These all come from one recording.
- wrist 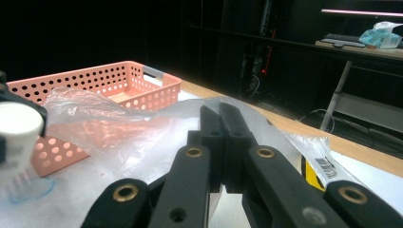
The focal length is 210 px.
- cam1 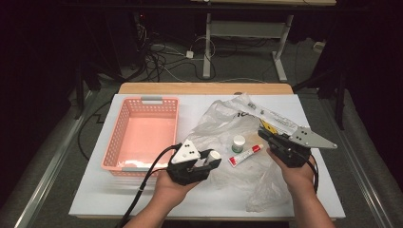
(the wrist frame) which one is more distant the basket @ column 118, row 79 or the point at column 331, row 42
My answer is the point at column 331, row 42.
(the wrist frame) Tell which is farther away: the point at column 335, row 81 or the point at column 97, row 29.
I'd go with the point at column 335, row 81.
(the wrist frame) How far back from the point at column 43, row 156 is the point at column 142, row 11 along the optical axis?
About 102.2 cm further away.
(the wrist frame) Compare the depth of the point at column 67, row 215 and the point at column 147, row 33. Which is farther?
The point at column 147, row 33 sits farther back.
